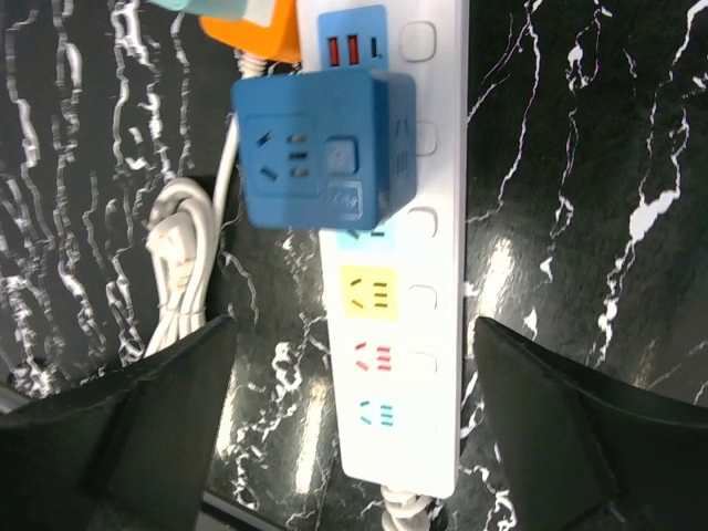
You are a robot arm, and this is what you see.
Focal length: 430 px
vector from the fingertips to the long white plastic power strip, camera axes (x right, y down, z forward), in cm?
[2.4, 3.0, 10.6]
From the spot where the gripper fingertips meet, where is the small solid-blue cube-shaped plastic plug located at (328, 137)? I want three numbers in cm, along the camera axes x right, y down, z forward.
[-0.9, -6.8, 1.0]
